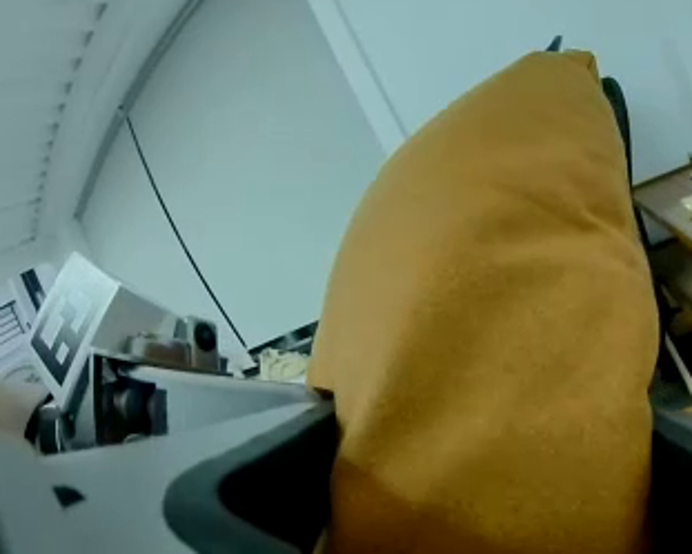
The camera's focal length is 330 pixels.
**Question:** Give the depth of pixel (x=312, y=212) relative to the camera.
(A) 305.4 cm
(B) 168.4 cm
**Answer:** (B) 168.4 cm

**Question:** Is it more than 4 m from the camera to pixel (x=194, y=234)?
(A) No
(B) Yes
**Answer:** (A) No

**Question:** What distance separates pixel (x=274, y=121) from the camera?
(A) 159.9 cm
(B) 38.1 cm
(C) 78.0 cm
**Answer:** (A) 159.9 cm

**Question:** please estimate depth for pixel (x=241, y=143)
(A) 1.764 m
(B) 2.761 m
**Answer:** (A) 1.764 m

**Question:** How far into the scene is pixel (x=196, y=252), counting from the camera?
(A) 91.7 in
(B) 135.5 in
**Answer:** (A) 91.7 in

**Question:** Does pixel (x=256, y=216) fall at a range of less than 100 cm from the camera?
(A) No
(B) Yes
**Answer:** (A) No

